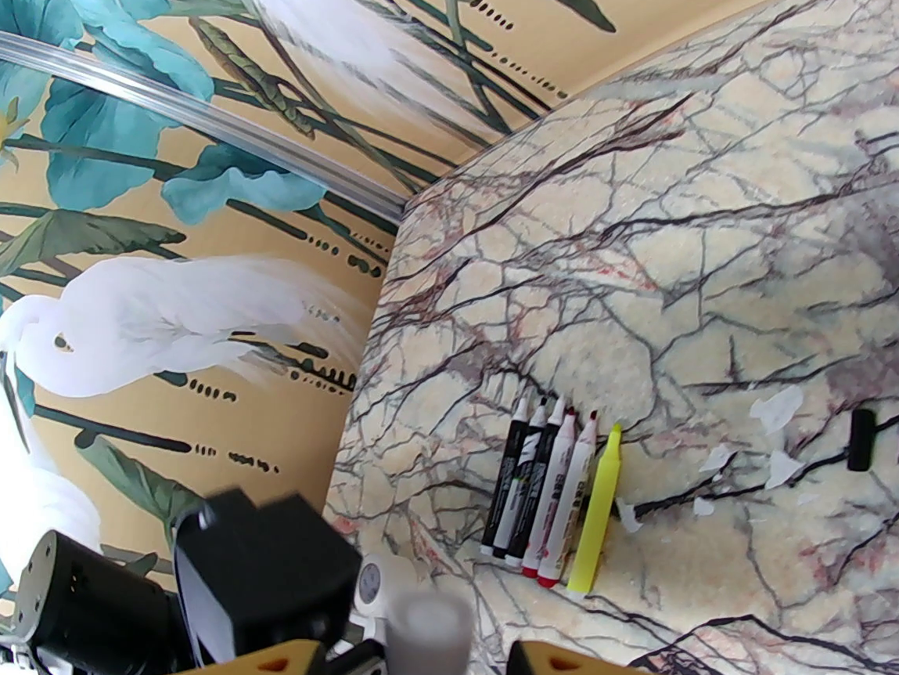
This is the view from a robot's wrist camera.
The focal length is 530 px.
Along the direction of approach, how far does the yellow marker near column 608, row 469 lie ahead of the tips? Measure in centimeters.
20.6 cm
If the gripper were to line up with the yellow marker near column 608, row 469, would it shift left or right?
right
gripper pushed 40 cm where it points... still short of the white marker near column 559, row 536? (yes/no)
no
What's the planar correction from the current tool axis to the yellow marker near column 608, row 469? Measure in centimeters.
right 12.2 cm, down 13.0 cm
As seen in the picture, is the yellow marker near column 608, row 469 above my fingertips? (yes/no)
yes
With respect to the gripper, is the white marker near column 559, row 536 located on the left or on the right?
right
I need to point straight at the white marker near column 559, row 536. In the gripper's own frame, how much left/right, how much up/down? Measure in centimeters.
right 9.3 cm, down 17.7 cm
